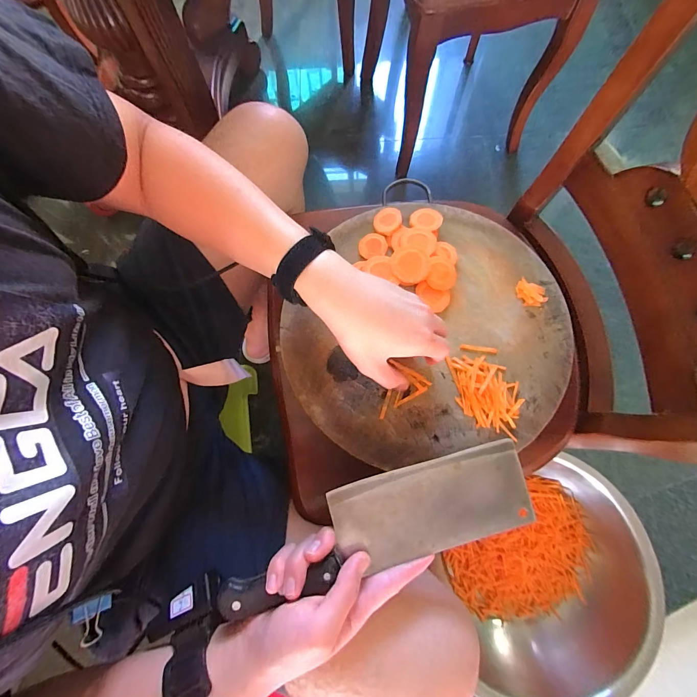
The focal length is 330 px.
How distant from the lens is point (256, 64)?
1.127m

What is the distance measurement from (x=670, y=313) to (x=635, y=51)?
242 millimetres

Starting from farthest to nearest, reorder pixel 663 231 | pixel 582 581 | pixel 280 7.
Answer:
pixel 280 7, pixel 582 581, pixel 663 231

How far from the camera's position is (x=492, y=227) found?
1.426 ft

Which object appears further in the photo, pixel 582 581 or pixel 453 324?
pixel 582 581

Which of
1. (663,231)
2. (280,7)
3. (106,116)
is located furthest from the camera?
(280,7)

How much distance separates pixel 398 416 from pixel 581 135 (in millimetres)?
378

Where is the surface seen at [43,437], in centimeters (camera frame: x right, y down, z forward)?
(-19.1, 5.6, 20.5)

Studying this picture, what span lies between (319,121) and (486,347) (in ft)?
3.658

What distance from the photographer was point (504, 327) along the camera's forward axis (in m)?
0.396

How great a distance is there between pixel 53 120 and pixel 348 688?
493 mm

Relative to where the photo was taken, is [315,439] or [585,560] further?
[585,560]

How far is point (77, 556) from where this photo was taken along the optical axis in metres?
0.213

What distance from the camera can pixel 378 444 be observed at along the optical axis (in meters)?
0.359

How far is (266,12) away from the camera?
1.198m

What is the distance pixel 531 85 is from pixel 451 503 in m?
1.061

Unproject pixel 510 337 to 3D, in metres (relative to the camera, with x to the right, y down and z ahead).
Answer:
(0.195, -0.014, 0.393)

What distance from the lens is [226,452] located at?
0.456 metres

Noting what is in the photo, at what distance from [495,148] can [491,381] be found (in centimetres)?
101.5

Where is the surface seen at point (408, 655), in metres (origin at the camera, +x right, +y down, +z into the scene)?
(0.053, 0.270, 0.287)

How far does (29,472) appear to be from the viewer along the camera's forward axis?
0.623 feet

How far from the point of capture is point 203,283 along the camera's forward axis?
45.6 cm

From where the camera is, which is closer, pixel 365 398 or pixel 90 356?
pixel 90 356
